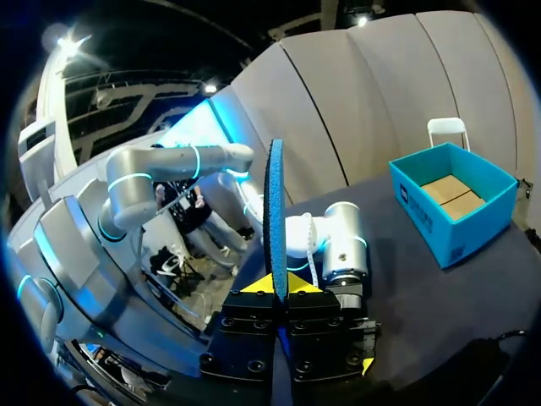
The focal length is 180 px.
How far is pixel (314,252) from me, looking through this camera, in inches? ~14.8 inches
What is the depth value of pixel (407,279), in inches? ~12.2 inches
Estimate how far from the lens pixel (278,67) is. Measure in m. ~1.192 metres
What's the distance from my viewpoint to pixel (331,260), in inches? ~13.0 inches
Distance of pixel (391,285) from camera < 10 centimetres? no
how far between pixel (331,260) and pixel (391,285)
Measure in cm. ~17.1 centimetres
